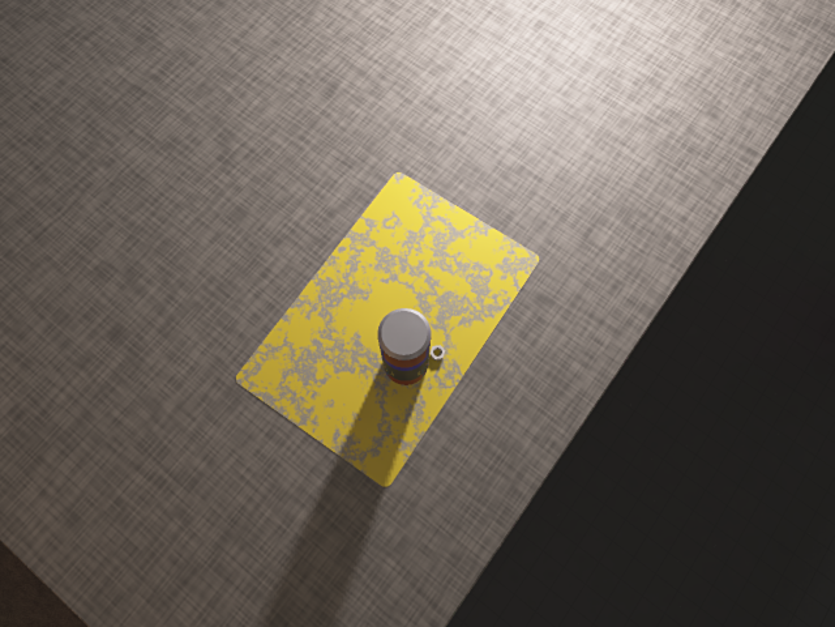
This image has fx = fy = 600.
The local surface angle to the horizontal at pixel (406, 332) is 0 deg.
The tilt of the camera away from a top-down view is 18 deg.
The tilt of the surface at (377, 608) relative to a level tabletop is 0 deg.
